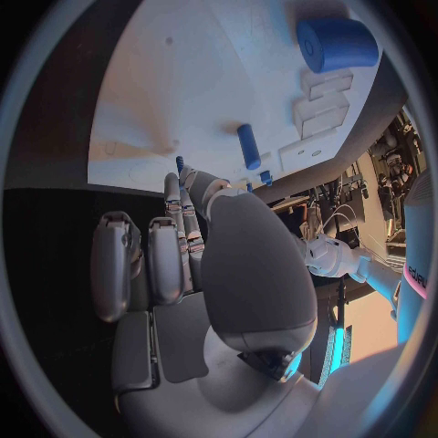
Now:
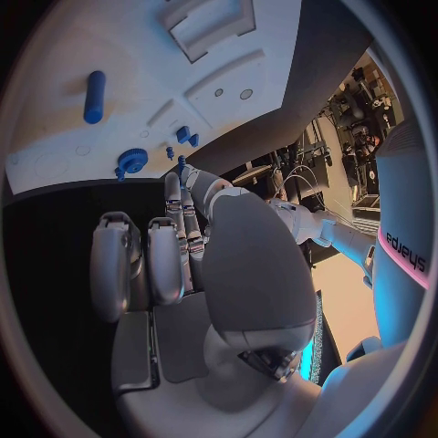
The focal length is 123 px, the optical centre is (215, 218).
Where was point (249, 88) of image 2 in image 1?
[320, 150]
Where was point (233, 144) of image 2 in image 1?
[289, 182]
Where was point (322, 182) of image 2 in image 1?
[359, 217]
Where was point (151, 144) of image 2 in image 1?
[236, 178]
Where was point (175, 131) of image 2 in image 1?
[260, 173]
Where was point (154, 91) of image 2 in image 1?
[263, 145]
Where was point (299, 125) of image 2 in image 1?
[343, 166]
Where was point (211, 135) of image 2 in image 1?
[279, 176]
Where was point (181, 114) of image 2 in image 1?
[270, 163]
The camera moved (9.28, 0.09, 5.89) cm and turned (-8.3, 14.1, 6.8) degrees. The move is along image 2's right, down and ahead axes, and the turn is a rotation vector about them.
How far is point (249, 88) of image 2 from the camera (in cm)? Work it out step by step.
In image 1: (320, 150)
Lens distortion: too large to triangulate
Depth ≈ 14.6 cm
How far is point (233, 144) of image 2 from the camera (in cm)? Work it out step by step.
In image 1: (289, 182)
Lens distortion: too large to triangulate
Depth ≈ 36.9 cm
